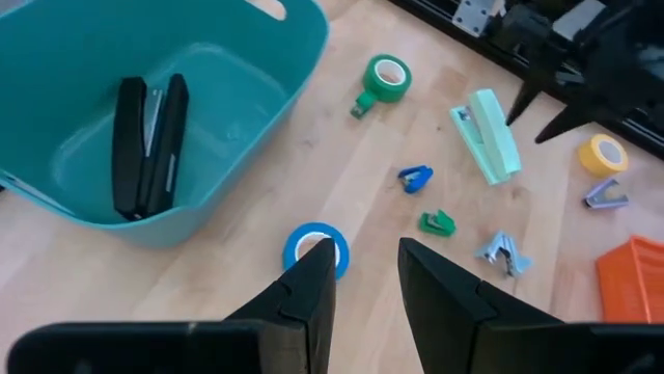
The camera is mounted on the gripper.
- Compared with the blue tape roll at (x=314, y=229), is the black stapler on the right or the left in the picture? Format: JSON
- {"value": "left"}
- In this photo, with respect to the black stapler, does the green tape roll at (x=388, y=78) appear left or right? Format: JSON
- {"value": "right"}
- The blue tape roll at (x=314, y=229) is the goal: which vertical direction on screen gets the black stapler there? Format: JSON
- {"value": "down"}
